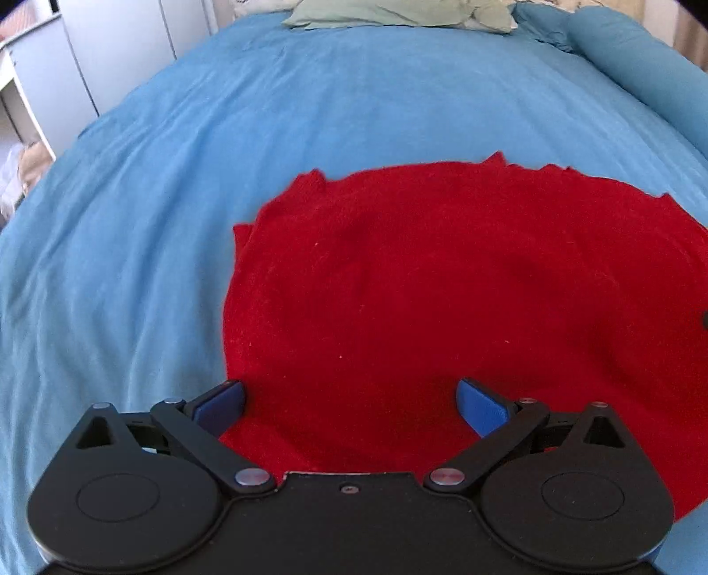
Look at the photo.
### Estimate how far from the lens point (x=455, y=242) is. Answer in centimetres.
About 15.9 centimetres.

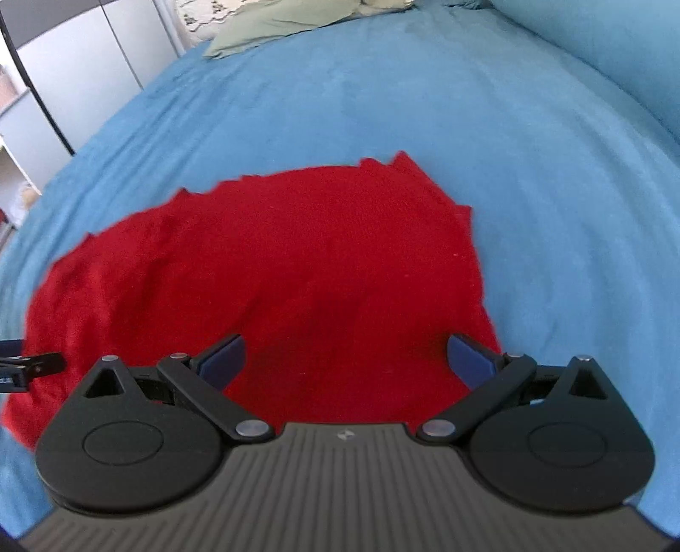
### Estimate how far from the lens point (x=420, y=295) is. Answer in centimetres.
About 15.1 centimetres.

